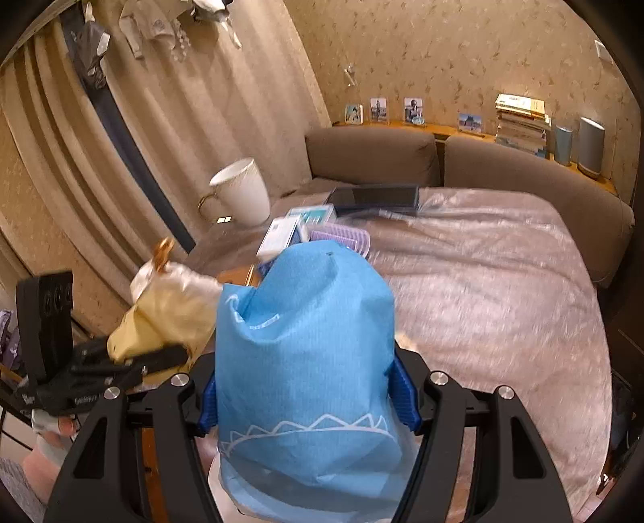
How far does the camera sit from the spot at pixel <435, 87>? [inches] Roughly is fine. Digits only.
35
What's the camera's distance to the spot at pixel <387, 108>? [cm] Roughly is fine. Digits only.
116
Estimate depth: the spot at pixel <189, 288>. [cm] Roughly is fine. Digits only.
16
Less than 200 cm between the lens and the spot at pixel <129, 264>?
Yes.
